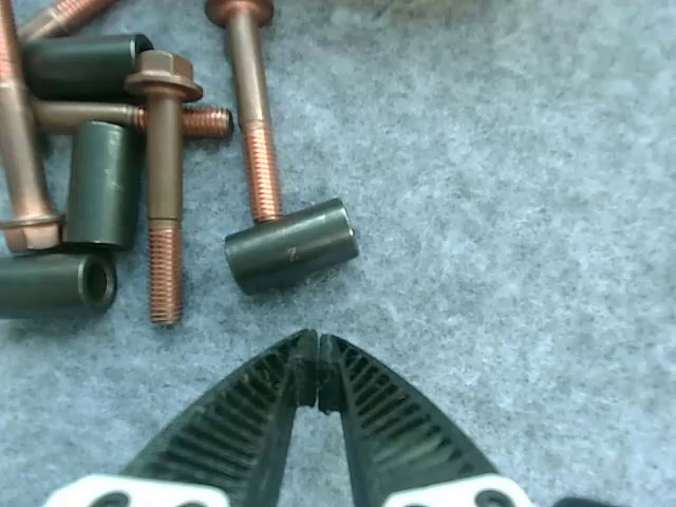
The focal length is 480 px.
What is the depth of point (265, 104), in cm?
14.5
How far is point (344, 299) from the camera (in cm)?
14.0
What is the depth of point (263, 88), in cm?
14.6
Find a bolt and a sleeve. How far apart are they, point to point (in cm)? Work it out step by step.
Bolt: pixel (251, 106), depth ≈ 14.2 cm
Sleeve: pixel (293, 248), depth ≈ 12.9 cm
Difference in the image plane ≈ 4.5 cm
Depth difference = 14.2 - 12.9 = 1.3 cm
Straight-line distance = sqrt(difference in the image plane^2 + depth difference^2) = sqrt(4.5^2 + 1.3^2) = 4.7 cm
